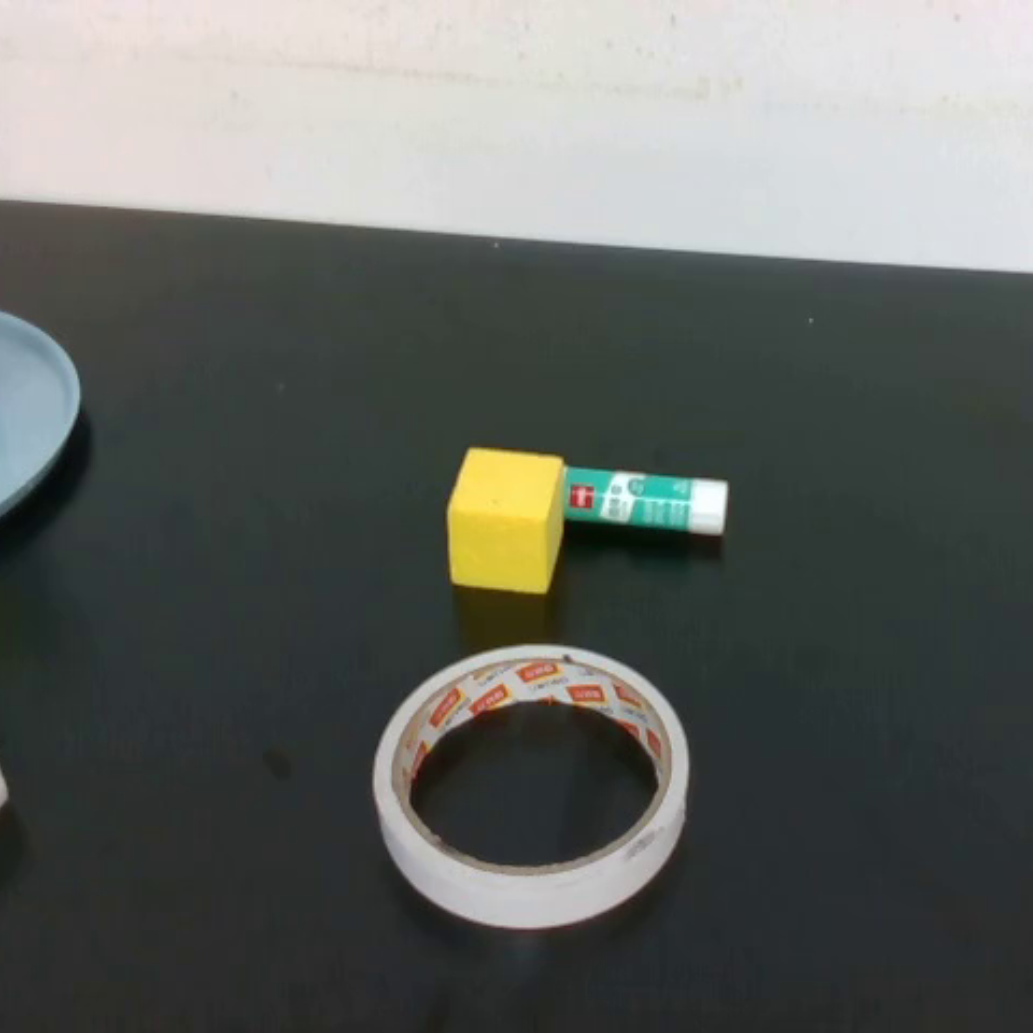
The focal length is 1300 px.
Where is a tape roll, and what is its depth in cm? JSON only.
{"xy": [573, 892], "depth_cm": 37.9}
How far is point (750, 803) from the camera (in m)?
0.425
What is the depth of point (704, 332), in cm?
63.8
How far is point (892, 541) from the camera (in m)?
0.528
